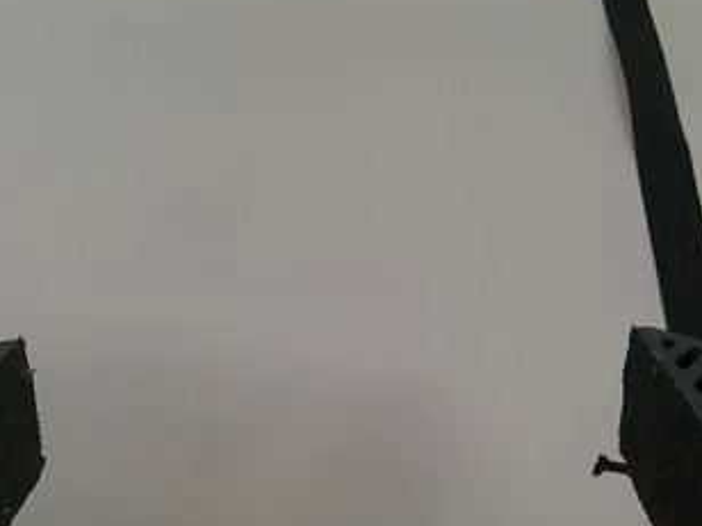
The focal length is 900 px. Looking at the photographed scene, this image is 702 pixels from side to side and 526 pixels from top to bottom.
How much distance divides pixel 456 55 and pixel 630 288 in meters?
0.166

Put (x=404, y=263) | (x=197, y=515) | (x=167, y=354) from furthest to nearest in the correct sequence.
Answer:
(x=404, y=263), (x=167, y=354), (x=197, y=515)

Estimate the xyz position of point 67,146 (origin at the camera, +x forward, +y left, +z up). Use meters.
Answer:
(0.420, 0.129, 0.052)

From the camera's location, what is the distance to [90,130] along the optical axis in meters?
0.428

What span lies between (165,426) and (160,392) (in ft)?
0.050

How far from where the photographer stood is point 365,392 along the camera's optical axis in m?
0.323

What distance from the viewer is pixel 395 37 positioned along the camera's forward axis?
473 millimetres

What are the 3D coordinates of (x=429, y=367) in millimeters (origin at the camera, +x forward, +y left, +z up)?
(330, -29, -39)

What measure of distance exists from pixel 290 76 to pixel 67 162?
0.377ft

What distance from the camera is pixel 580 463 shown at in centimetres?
30.1

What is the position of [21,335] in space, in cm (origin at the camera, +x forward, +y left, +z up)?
(34.6, 12.6, -2.9)

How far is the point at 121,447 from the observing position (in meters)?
0.310

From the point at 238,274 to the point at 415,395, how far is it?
0.091 m

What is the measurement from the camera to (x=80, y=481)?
301 millimetres

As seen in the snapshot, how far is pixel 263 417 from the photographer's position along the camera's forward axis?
1.042 ft

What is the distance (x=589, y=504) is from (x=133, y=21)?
342mm

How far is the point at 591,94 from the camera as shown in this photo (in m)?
0.438

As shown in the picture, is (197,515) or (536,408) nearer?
(197,515)

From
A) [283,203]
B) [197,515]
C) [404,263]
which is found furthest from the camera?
[283,203]

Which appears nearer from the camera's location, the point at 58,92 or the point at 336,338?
the point at 336,338

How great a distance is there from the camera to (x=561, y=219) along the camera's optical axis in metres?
0.382

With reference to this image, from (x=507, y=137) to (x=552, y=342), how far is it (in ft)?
0.392

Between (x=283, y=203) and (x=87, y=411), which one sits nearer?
(x=87, y=411)
